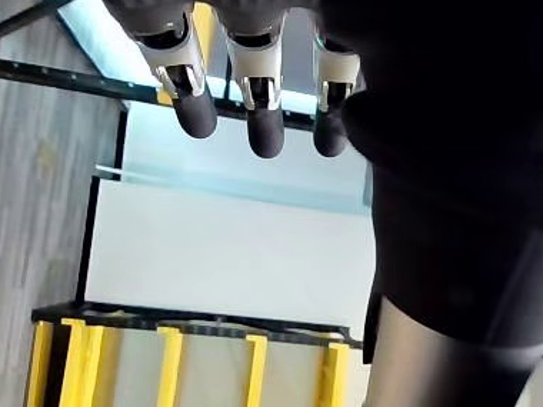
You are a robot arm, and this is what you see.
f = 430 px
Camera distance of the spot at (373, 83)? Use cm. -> 5.9
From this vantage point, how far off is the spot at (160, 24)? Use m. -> 0.110
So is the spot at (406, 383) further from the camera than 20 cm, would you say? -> no
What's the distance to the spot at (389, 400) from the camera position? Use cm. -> 7.8
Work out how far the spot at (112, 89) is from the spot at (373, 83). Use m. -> 0.996
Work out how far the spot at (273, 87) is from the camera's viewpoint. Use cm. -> 16.8
